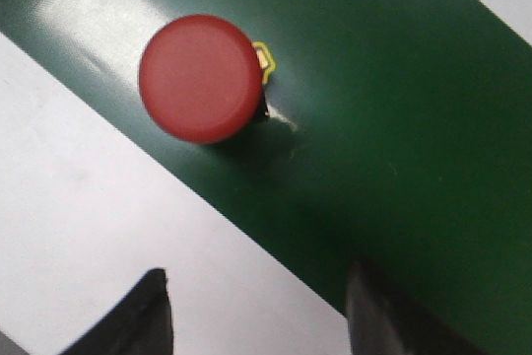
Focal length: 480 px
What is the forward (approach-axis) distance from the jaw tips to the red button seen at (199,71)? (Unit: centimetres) 5.3 centimetres forward.
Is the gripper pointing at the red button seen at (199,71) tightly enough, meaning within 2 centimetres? no
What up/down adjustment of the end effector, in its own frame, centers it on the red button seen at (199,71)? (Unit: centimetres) 4.6 centimetres up.
